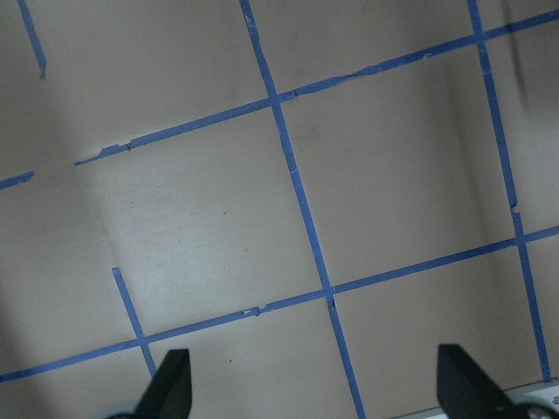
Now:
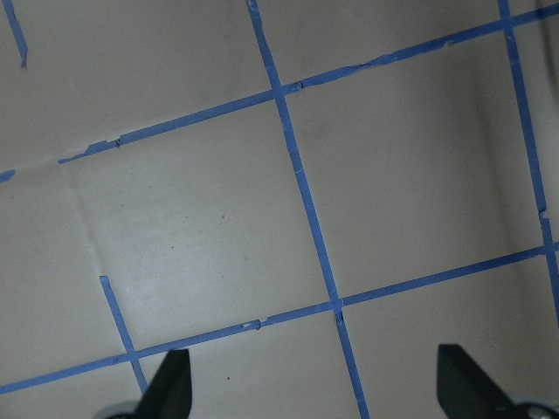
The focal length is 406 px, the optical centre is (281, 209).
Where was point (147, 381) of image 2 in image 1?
[155, 367]
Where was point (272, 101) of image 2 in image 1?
[269, 108]
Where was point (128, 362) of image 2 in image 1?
[139, 347]
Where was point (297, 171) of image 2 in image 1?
[292, 171]
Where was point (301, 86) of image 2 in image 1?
[295, 95]
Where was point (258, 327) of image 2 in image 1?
[257, 314]
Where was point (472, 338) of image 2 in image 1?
[452, 322]
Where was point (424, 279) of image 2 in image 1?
[408, 269]
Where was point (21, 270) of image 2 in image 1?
[40, 263]
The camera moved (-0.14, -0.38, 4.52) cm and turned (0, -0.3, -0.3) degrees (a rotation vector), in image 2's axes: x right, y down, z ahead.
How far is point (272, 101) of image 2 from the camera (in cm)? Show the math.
Match in image 1: (269, 108)
Lens distortion: small
With the camera's turn undone = (269, 108) rotated by (0, 0.3, 0.3) degrees = (272, 108)
Shift in y = 108 − 101 = 7 px, too small to triangulate
Depth by eye ≈ 42.5 cm
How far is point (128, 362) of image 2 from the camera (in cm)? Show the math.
Match in image 1: (139, 347)
Lens distortion: small
With the camera's turn undone = (139, 347) rotated by (0, 0.3, 0.3) degrees = (141, 346)
Shift in y = 346 − 362 = -16 px
Pixels from centre = 346 − 209 = 137 px
Depth = (focal length × move down − pixels from centre × move ahead) / shift = (406 × (-0.38) − 137 × 4.52) / (-16) = (-154.28 − 619.24) / (-16) = -773.52 / (-16) = 48.3 cm
